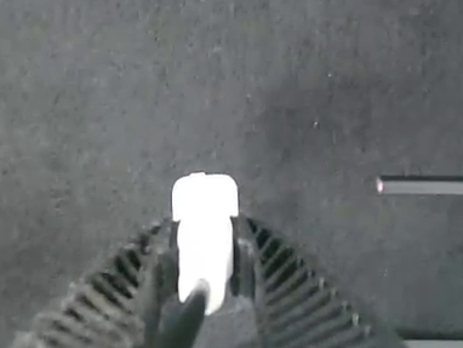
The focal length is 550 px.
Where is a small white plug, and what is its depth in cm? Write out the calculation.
Location: (205, 215)
Edge pixels: (177, 243), (230, 243)
Size in the image = 230 - 177 = 53 px
True size: about 1.2 cm
Depth = focal length * true size / size in the image = 550 * 1.2 / 53 = 12.5 cm
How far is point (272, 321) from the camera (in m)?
0.09
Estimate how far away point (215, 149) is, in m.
0.16
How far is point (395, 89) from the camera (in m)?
0.16
